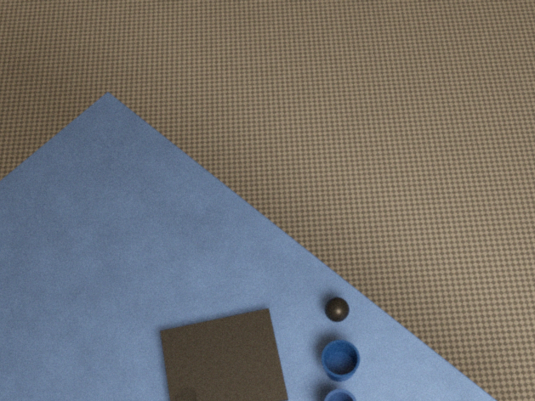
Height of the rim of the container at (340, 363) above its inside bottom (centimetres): 3.8
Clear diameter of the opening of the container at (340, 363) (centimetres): 5.1
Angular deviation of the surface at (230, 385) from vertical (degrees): 90
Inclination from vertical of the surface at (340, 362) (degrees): 90
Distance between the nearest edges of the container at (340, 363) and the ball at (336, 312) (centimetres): 3.8
